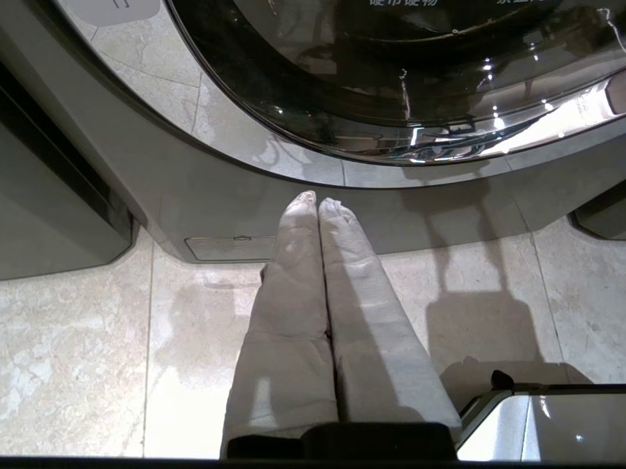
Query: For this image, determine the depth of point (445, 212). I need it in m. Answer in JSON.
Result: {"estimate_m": 0.579}
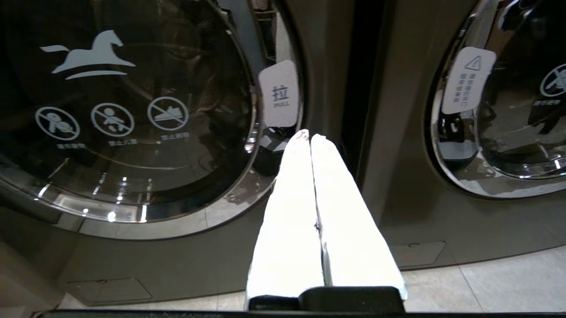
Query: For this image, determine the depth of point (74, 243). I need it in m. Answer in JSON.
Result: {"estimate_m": 0.544}
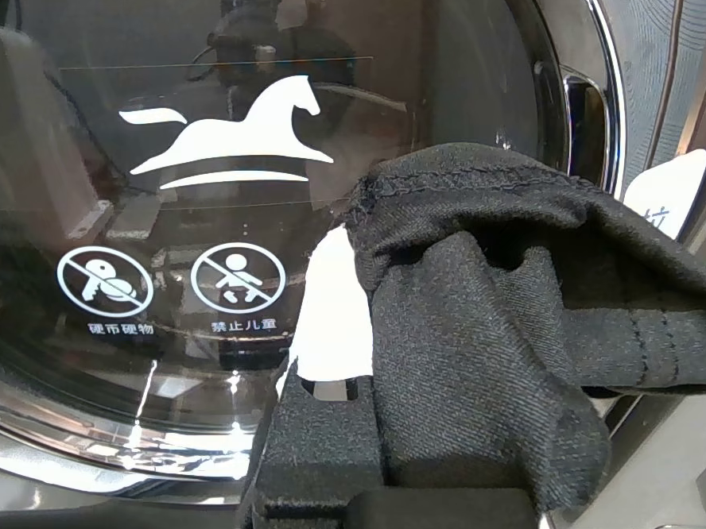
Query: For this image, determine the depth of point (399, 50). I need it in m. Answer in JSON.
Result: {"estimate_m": 0.222}
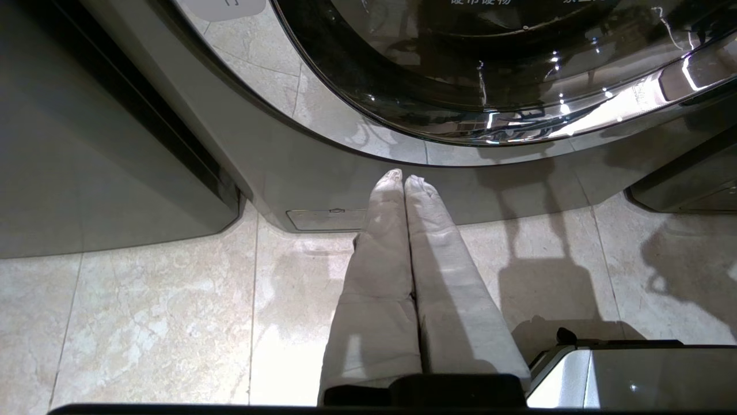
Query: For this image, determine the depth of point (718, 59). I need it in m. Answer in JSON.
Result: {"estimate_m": 0.325}
